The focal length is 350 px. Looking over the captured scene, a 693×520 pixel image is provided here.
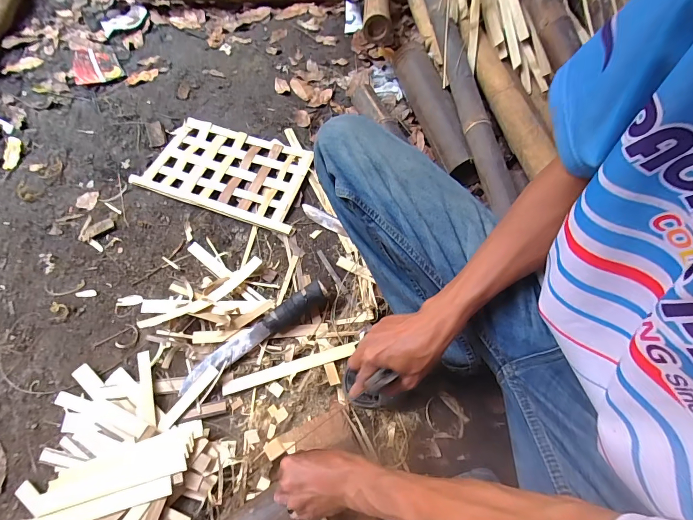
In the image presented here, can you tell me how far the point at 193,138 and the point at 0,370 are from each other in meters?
0.594

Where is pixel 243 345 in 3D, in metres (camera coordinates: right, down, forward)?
(-0.188, 0.157, 0.636)

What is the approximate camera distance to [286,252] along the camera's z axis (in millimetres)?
744

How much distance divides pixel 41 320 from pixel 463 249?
0.767 meters

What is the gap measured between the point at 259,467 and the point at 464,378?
14.92 inches

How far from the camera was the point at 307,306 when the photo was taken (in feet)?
2.132

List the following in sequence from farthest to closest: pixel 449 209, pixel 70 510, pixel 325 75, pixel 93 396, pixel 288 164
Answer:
pixel 325 75, pixel 288 164, pixel 93 396, pixel 70 510, pixel 449 209

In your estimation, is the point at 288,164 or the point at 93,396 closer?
the point at 93,396

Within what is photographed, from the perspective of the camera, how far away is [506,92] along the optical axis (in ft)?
2.657

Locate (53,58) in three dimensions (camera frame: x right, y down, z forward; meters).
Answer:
(-0.817, -0.561, 0.969)

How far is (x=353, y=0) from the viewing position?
1.015m

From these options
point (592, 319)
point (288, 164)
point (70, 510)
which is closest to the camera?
point (592, 319)

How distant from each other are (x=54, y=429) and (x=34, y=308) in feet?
0.768

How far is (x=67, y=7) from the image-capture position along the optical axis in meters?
1.078

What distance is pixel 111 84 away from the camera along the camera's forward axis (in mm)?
943

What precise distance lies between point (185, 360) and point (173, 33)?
1.011 meters

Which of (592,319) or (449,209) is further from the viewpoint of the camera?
(449,209)

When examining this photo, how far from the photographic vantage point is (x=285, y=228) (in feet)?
2.462

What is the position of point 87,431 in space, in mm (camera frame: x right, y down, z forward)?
(-424, 281, 570)

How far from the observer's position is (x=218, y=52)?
1.029 meters

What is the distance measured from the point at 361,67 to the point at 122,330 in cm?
87.4

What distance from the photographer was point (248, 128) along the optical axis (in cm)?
88.8

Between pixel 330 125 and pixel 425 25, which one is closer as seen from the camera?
pixel 330 125
